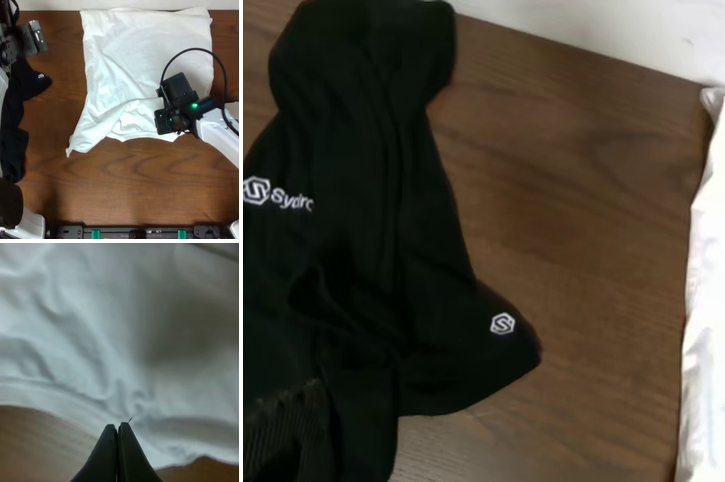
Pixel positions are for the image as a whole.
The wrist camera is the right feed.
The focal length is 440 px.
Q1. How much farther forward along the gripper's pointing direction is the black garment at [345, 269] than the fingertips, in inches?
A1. 8.1 inches

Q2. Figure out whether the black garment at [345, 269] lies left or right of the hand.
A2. left

